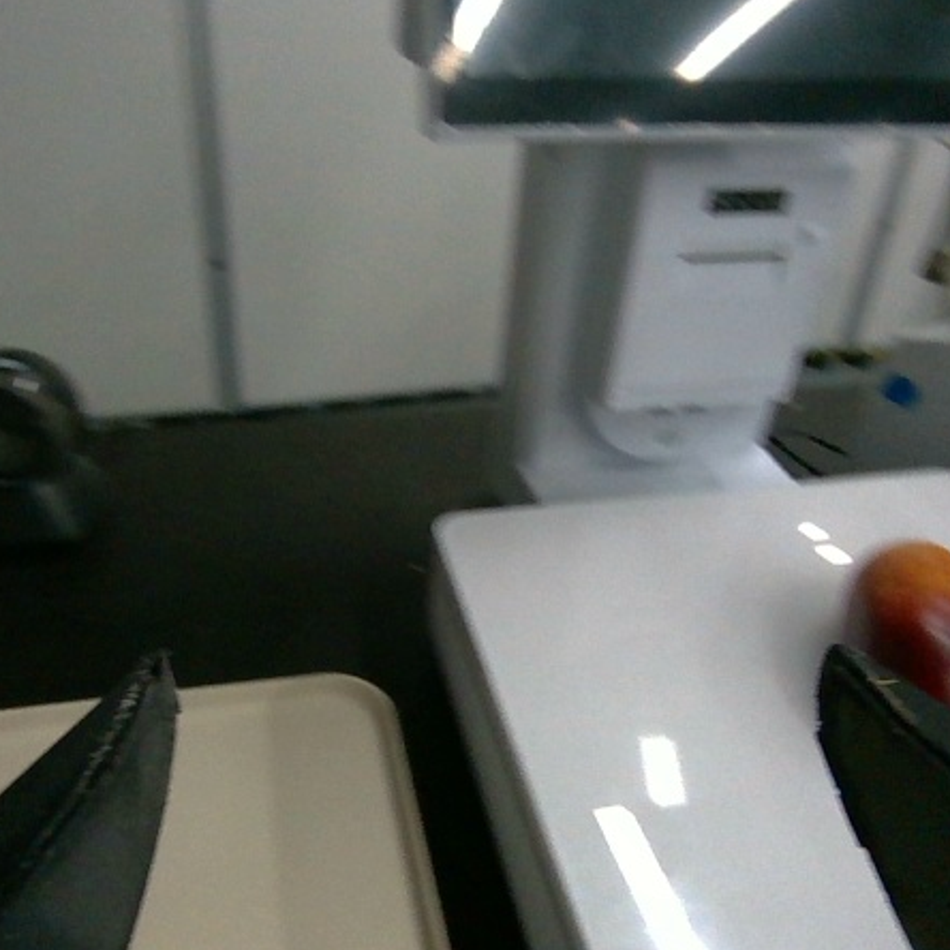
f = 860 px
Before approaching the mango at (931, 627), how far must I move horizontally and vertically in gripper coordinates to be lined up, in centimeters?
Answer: Right 20.3 centimeters, down 15.7 centimeters.
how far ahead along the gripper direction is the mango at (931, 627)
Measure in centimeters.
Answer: 19.6 centimeters.
